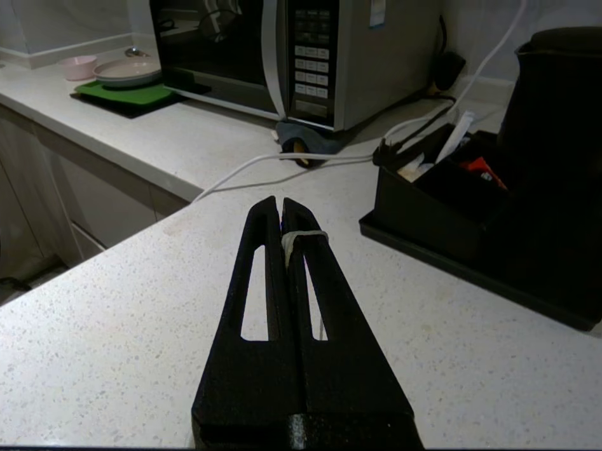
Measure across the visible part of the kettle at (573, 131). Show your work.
Physical size: about 18.4 cm
Edges: (573, 27), (573, 188)
Apparent size = 188 - 27 = 161 px
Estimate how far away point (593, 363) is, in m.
0.340
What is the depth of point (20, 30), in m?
1.299
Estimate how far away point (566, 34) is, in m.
0.469
